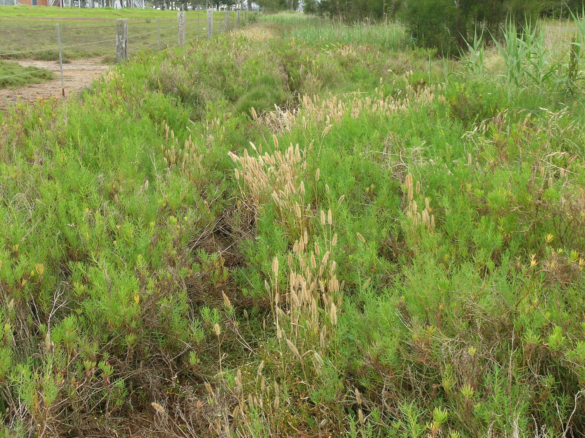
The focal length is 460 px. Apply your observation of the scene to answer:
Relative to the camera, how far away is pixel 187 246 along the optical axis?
2900 mm

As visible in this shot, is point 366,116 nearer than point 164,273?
No

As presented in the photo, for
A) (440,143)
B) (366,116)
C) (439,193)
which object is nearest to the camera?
(439,193)

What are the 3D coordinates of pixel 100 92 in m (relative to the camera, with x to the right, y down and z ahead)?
(-2.21, -1.46, 5.25)

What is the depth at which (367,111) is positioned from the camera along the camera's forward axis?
4.61 metres

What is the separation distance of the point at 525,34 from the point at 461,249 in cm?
453

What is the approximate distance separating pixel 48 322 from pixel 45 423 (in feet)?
1.77

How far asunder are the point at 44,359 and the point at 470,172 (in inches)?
102

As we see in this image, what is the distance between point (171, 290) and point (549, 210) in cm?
201

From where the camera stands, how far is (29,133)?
4.18m

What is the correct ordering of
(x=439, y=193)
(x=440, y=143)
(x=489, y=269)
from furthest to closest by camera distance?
(x=440, y=143) → (x=439, y=193) → (x=489, y=269)

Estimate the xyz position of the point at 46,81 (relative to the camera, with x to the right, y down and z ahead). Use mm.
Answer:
(-6175, -3445, 11430)

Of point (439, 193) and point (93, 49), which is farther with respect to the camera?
point (93, 49)

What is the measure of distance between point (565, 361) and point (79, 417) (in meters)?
1.87

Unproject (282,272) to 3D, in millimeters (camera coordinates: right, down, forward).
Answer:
(-52, 292, 2488)

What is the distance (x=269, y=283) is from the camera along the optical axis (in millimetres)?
2561

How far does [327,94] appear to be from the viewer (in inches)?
260

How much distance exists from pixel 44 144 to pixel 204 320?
247 centimetres

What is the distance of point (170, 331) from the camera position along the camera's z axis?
2.22m

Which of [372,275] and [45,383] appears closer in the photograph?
[45,383]

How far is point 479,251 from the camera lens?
2.23 metres

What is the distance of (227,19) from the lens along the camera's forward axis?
76.9 ft

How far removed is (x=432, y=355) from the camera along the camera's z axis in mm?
1763
